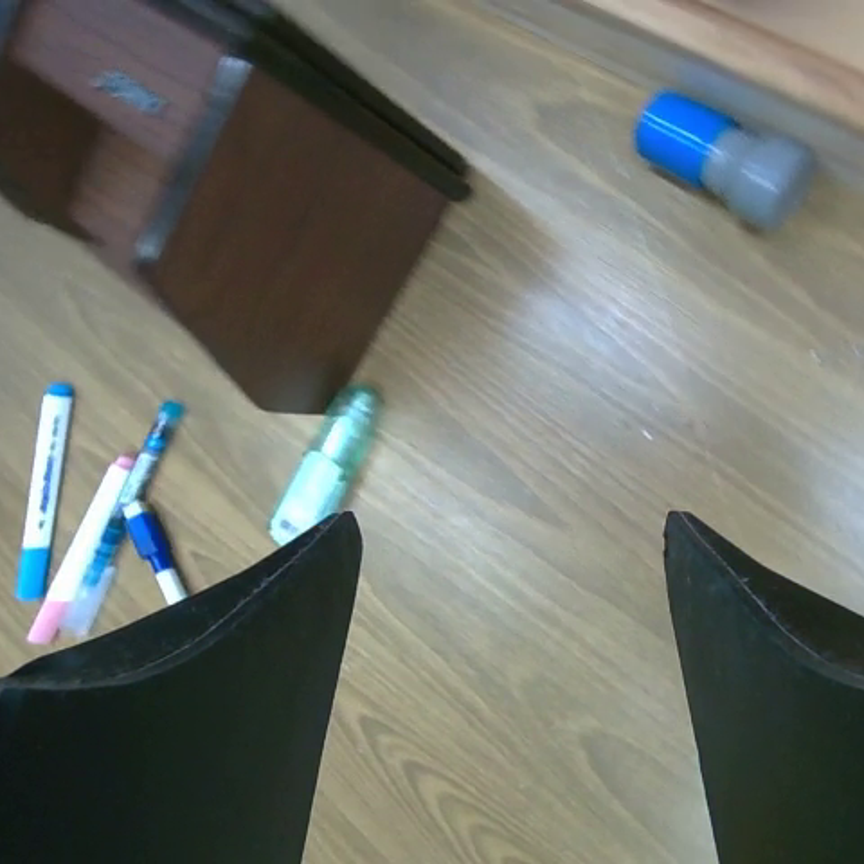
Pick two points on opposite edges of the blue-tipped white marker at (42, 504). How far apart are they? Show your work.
True span ≈ 12.5 cm
Opposite edges: (29, 600), (60, 381)
Apparent span = √((60 - 29)² + (600 - 381)²) = 221 px
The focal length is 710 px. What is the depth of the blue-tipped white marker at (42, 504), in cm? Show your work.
Depth = focal length × true span / apparent span = 710 × 12.5 / 221 = 40.2 cm
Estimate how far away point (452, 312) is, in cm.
32.9
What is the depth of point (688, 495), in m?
0.292
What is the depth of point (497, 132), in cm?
32.5
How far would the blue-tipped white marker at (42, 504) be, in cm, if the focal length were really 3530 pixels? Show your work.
Depth = focal length × true span / apparent span = 3530 × 12.5 / 221 = 199.7 cm
